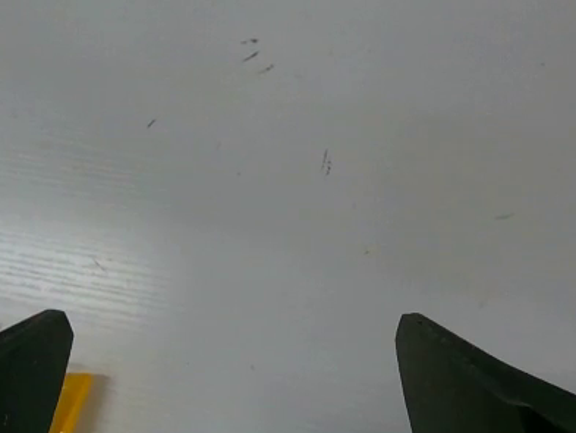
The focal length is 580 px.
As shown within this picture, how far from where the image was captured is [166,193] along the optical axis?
0.369 meters

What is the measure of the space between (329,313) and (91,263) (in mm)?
153

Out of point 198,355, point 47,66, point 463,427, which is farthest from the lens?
point 47,66

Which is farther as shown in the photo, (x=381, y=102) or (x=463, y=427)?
(x=381, y=102)

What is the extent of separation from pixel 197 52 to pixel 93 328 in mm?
193

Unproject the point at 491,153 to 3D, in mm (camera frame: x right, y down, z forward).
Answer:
(134, -41, 389)

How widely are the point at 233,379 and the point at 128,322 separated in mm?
75

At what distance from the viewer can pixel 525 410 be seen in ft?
0.278

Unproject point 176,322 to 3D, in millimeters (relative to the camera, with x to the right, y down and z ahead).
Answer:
(-70, 66, 353)

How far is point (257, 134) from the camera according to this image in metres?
0.381

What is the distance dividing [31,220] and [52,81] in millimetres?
95

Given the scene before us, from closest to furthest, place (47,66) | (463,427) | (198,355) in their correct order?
(463,427) < (198,355) < (47,66)

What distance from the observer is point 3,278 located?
0.351 meters

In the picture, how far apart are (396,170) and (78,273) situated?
8.45 inches

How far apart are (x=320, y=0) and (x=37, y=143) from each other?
8.38 inches

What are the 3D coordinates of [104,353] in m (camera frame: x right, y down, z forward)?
(-0.114, 0.084, 0.346)

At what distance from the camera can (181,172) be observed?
37.2cm

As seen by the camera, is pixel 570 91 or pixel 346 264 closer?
pixel 346 264

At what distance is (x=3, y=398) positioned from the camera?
107 millimetres

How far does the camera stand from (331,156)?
1.250 feet

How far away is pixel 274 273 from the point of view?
1.192 feet

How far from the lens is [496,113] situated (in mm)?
395

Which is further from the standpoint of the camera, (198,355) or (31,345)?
(198,355)
